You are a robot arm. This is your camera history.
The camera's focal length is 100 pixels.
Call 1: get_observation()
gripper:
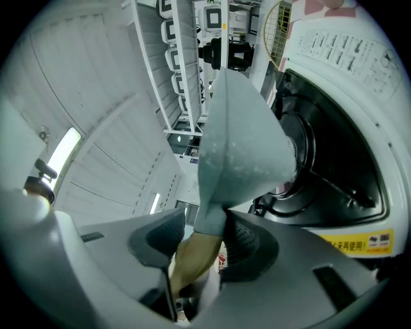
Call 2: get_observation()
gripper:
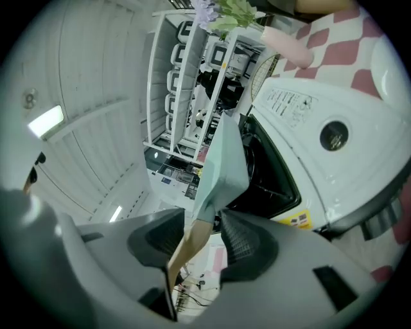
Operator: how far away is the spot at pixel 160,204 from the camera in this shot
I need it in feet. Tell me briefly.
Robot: Roughly 13.4 ft.
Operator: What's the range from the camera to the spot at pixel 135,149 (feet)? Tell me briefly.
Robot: It's about 8.2 ft away.
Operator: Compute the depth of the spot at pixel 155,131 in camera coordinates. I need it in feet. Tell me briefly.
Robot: Approximately 5.3 ft.
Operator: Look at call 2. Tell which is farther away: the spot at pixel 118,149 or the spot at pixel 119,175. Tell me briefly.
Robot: The more distant is the spot at pixel 119,175.
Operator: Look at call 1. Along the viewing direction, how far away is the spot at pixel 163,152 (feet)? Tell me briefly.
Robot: I'd estimate 10.5 ft.
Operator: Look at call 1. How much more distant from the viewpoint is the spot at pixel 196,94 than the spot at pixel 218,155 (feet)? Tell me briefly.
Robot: It's 4.3 ft deeper.
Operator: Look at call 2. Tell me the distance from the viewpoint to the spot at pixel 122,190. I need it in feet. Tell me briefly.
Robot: I'd say 7.8 ft.
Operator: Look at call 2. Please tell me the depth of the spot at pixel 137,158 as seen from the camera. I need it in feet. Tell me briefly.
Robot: The camera is 9.0 ft from the spot at pixel 137,158.
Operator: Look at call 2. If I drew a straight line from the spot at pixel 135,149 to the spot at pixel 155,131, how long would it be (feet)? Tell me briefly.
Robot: About 4.7 ft.
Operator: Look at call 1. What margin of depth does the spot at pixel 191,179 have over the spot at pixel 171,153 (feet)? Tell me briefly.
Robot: It's 3.8 ft deeper.
